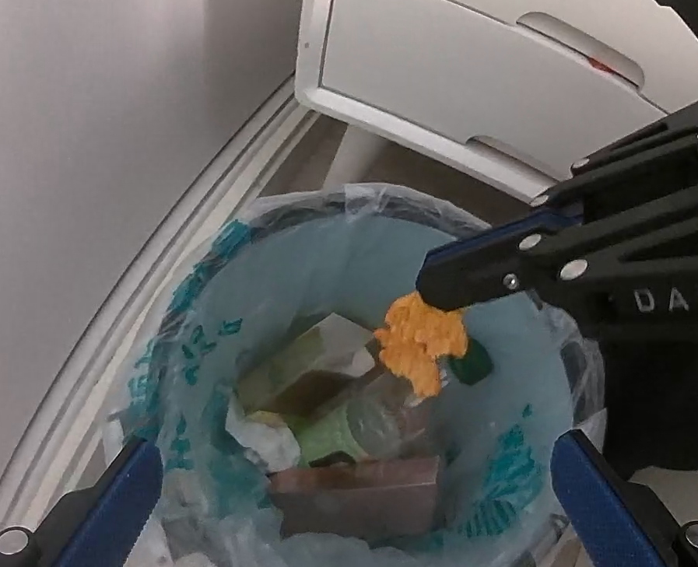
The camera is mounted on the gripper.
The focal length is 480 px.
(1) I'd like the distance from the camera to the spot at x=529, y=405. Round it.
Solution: 29 centimetres
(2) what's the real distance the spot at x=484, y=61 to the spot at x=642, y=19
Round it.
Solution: 11 centimetres
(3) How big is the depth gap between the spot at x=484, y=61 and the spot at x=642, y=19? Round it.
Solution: 8 centimetres
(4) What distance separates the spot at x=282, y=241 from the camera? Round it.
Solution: 27 centimetres
